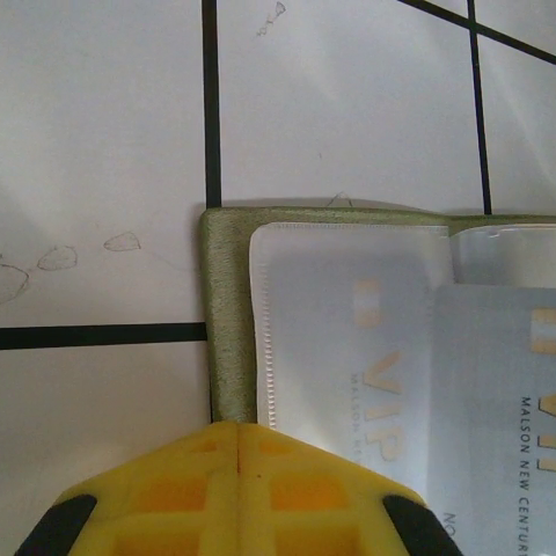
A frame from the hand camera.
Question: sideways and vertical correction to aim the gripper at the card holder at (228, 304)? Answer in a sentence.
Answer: It needs 0.1 centimeters to the left and 2.4 centimeters up.

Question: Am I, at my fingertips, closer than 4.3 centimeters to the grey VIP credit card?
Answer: no

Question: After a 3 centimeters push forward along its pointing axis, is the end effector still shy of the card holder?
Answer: no

